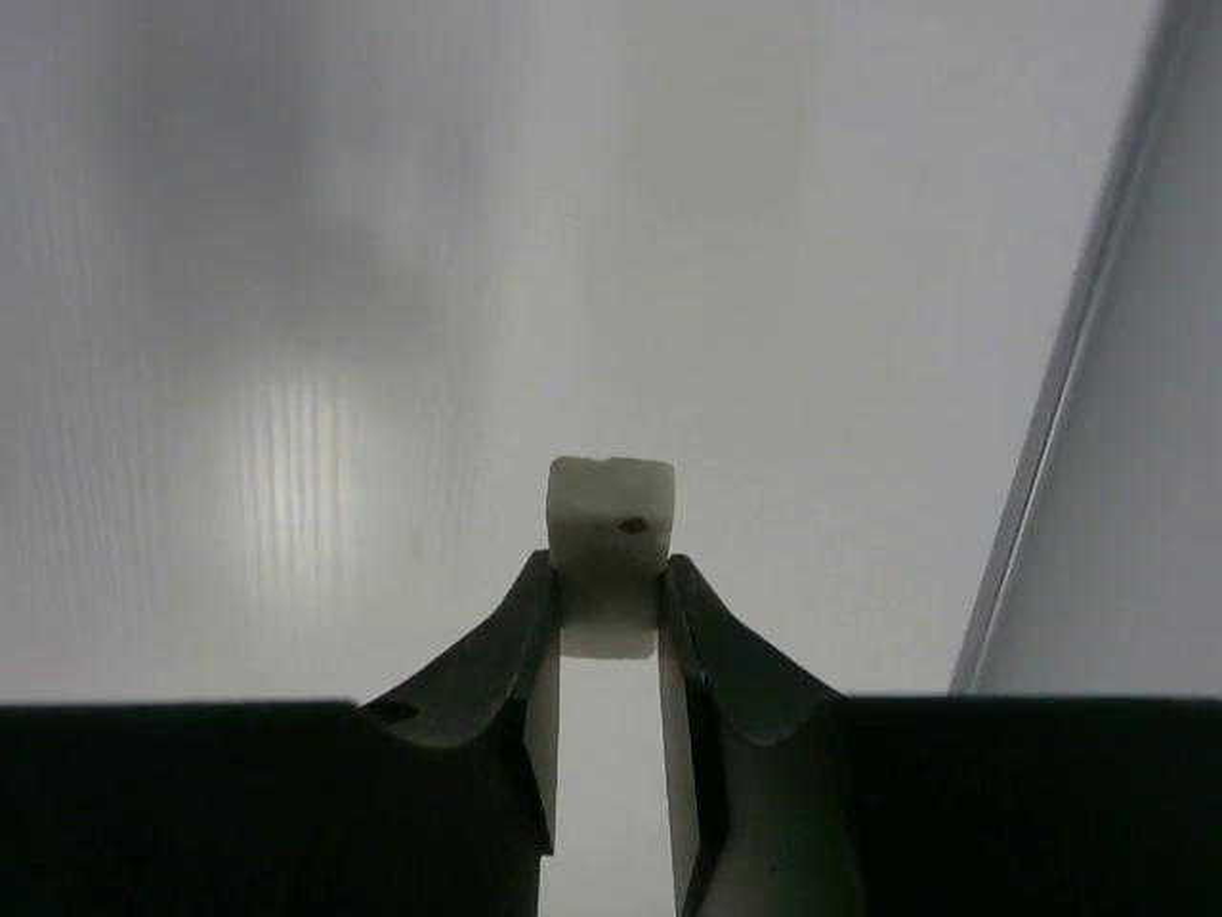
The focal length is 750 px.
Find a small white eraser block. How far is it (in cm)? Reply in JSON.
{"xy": [613, 505], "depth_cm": 12.2}
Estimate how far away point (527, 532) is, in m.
0.339
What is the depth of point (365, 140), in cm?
26.6
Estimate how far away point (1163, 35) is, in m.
0.418
